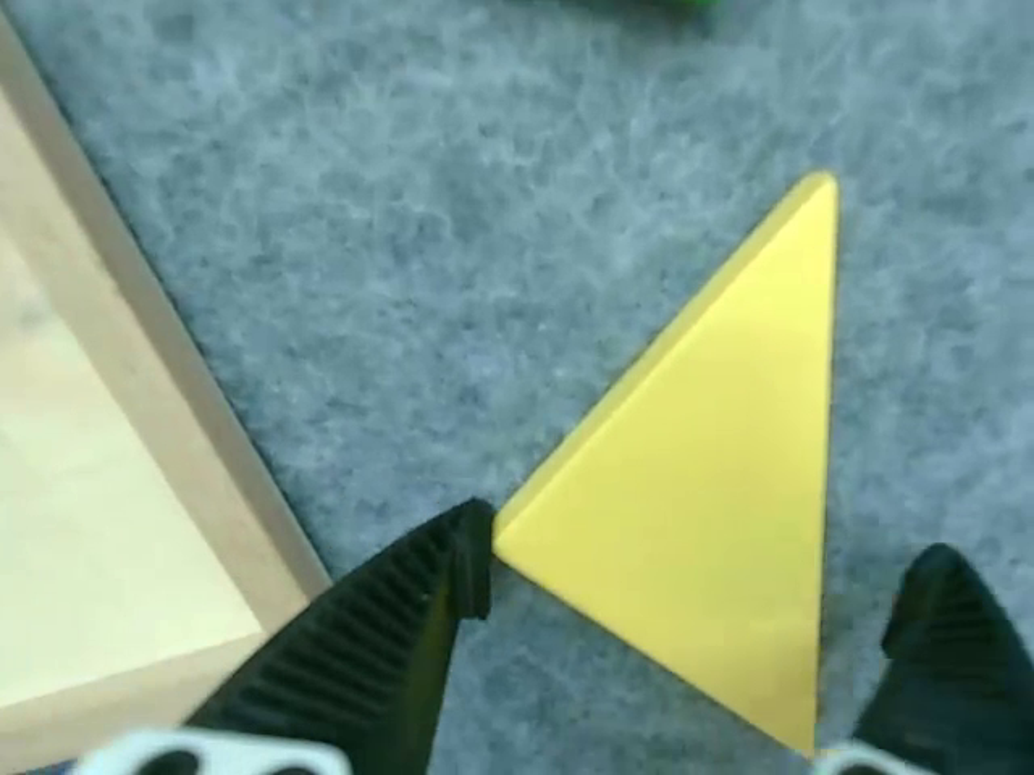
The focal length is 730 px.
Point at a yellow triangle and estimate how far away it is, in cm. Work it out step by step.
Location: (669, 520)
Endpoints: (554, 452), (824, 464)
Apparent size = sqrt((824 - 554)^2 + (464 - 452)^2) = 270 px
Actual size: about 3.7 cm
Distance from the camera = focal length * actual size / apparent size = 730 * 3.7 / 270 = 10.0 cm
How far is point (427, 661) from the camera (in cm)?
9.3
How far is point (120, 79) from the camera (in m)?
0.09
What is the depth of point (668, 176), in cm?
9.4
